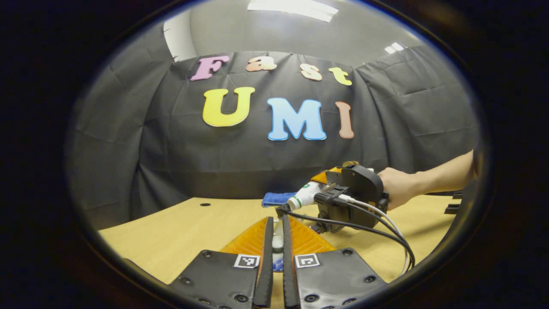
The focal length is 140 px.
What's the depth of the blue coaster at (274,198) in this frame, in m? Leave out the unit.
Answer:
0.740
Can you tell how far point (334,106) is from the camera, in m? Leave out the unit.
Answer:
0.967
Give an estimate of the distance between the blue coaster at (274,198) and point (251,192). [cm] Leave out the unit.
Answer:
18.1
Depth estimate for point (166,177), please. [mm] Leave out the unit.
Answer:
739
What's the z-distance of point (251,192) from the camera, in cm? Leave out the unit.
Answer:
84.6
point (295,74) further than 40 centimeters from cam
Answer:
Yep
